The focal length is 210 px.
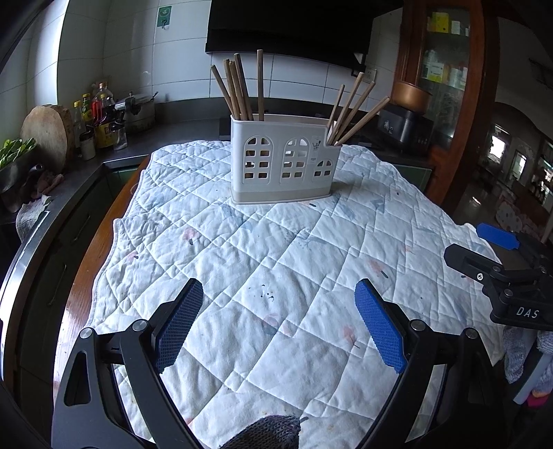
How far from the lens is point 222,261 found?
260mm

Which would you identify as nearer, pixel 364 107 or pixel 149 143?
pixel 149 143

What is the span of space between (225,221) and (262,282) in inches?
4.88

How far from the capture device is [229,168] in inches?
18.69

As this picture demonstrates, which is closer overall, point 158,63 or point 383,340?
point 383,340

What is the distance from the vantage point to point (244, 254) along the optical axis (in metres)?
0.27

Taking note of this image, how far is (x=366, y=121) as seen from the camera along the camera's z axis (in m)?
0.31

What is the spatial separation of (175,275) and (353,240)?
10.24 inches

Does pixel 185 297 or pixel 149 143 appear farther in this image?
pixel 149 143

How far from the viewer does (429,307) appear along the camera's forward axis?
220 mm

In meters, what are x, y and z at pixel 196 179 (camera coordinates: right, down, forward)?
(-0.173, -0.092, 0.420)

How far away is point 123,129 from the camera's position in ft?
2.01

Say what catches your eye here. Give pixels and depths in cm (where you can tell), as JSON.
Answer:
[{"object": "cream utensil holder", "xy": [282, 162], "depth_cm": 33.3}, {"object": "round wooden board", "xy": [48, 133]}, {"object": "wooden cabinet", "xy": [446, 83]}, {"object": "quilted cloth", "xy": [277, 263], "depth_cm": 26.8}]

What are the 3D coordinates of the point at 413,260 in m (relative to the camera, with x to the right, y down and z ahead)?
(0.218, 0.060, 0.294)

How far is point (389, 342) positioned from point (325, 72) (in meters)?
1.34

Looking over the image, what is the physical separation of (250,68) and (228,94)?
0.93 metres

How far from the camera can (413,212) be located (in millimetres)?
411

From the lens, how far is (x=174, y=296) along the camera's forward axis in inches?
8.28
